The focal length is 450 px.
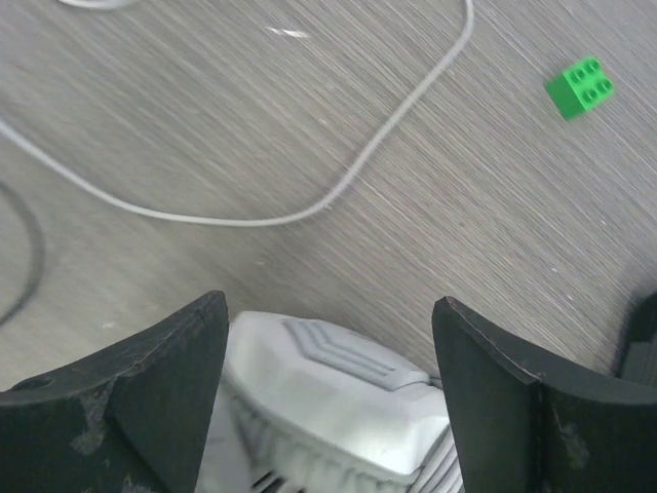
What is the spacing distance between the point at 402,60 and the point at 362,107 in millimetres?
47

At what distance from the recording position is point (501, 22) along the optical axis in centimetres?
32.1

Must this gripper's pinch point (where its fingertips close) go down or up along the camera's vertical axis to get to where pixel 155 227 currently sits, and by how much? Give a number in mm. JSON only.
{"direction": "up", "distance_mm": 30}

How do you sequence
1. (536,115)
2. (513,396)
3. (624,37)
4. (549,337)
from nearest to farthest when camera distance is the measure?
(513,396) < (549,337) < (536,115) < (624,37)

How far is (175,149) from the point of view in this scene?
254mm

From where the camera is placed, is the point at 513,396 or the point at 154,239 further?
the point at 154,239

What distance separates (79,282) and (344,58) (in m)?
0.206

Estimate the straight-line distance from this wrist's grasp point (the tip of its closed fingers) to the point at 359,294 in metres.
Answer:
0.120

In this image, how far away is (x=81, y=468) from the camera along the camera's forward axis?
0.217ft

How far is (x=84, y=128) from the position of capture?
24.4 centimetres

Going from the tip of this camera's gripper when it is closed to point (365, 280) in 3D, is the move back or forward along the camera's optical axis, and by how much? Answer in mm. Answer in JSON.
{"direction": "forward", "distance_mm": 120}

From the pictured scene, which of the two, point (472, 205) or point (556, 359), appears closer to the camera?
point (556, 359)

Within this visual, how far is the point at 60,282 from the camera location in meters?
0.231

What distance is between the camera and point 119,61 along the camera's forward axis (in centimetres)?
25.4

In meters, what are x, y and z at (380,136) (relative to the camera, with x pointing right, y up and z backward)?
(0.032, 0.068, -0.275)

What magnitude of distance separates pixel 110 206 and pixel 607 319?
0.330 m

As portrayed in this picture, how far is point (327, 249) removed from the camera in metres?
0.267

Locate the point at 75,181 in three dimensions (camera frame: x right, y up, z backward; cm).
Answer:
(-13.4, 3.5, -23.7)

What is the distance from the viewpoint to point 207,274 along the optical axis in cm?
24.9

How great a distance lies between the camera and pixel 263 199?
0.859 feet

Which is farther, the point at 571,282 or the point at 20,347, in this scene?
the point at 571,282

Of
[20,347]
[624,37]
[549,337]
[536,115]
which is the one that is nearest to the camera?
[20,347]

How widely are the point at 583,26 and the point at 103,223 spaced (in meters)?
0.370

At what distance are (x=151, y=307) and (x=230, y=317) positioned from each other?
1.66 inches

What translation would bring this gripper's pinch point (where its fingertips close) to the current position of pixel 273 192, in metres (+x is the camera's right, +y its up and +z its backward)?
(-0.032, 0.052, -0.115)

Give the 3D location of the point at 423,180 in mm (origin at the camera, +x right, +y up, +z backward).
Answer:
(62, 43, -288)

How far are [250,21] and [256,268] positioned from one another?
0.154m
